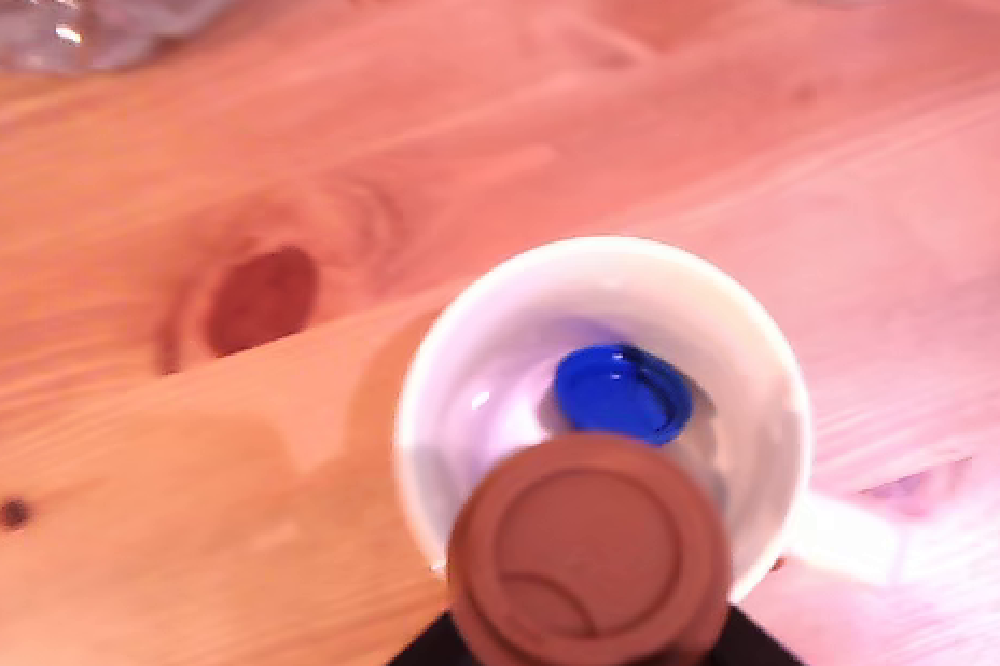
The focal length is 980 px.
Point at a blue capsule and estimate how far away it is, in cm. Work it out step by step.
Pixel: (619, 393)
Endpoints: (554, 378), (694, 405)
Apparent size = √((694 - 554)² + (405 - 378)²) = 143 px
Real size ≈ 3.8 cm
Depth = focal length · real size / apparent size = 980 · 3.8 / 143 = 26.0 cm
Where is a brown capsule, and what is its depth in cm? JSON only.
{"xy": [589, 572], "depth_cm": 9.2}
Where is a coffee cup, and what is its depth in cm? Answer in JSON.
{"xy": [496, 343], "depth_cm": 23.3}
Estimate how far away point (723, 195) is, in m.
0.29
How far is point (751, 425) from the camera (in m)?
0.23
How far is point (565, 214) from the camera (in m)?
0.29
